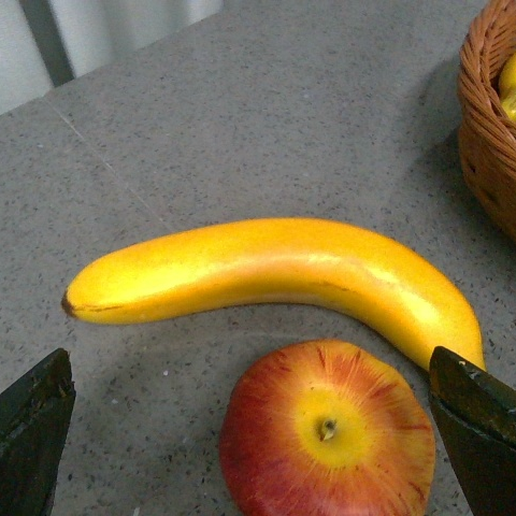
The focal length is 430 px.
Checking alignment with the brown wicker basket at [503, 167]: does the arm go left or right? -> Right.
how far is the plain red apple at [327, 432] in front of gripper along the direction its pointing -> Roughly 0.8 cm.
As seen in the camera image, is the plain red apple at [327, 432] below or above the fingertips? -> Below.
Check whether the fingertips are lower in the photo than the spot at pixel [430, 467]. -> No.
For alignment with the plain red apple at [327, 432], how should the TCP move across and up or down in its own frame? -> 2.8 cm to the right and 3.8 cm down.
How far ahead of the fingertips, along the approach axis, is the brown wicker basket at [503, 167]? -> Roughly 11.0 cm.
